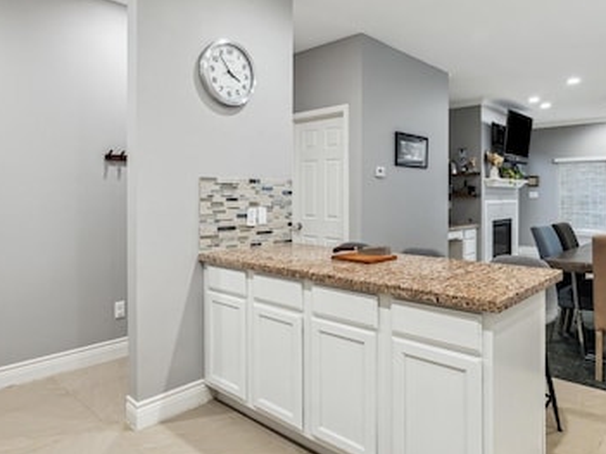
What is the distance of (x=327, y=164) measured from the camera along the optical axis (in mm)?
4241

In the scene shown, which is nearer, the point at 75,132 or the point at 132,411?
the point at 132,411

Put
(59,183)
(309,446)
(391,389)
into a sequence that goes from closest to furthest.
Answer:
(391,389) → (309,446) → (59,183)

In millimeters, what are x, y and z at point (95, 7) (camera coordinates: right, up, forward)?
(-1495, 1590, 3171)

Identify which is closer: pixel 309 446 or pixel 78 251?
pixel 309 446

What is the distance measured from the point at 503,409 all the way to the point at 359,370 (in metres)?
0.54

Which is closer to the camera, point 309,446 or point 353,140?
point 309,446

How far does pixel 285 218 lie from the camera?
3.04 metres

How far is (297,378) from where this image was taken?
210cm

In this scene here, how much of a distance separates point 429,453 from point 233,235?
5.41 ft

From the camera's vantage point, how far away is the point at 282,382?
218 cm

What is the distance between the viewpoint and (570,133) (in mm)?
8299

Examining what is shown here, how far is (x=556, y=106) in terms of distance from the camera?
6955 mm

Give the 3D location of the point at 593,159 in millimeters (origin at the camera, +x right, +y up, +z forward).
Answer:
(5336, 1252, 8043)

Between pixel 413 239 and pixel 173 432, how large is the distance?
10.1ft

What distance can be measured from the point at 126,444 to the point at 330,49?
3.58 m

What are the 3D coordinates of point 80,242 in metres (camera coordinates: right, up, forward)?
(-1.57, -0.10, 3.17)

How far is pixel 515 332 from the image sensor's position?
62.9 inches

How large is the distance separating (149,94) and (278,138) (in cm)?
92

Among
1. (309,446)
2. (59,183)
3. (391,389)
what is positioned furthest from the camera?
(59,183)

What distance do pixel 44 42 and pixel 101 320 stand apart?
77.4 inches

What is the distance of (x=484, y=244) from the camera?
664cm

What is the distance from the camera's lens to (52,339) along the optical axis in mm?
3080
